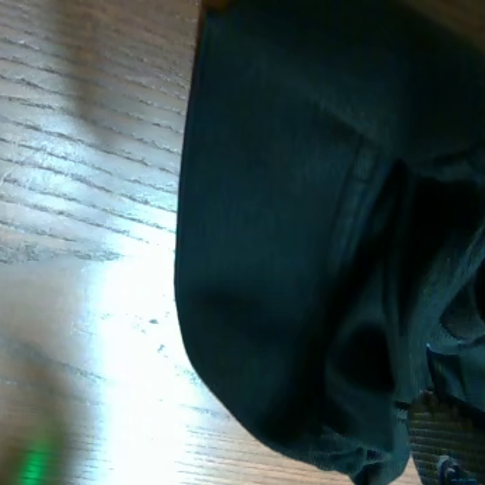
[INFO] gripper advance to level with the black garment at 412,210 (inches): 3.0
[INFO] the black garment at 412,210 alignment move from the tool axis (inches; use signs: + is right and up): [2.9, 0.7]
